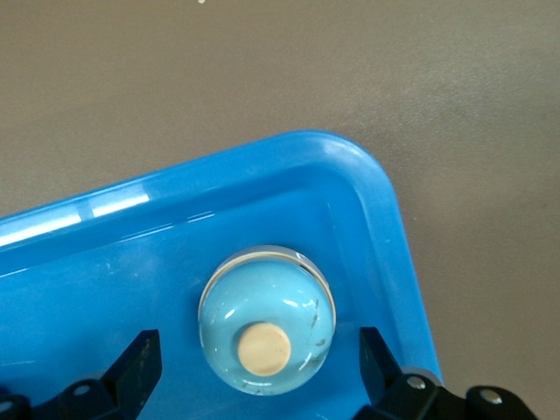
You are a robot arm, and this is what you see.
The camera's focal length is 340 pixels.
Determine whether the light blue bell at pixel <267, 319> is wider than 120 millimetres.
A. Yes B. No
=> B
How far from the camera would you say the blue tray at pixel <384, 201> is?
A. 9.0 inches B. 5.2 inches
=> B
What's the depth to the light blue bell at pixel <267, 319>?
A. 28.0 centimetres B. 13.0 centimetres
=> B
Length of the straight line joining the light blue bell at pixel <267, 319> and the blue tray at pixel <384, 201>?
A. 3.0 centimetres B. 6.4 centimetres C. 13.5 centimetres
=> B
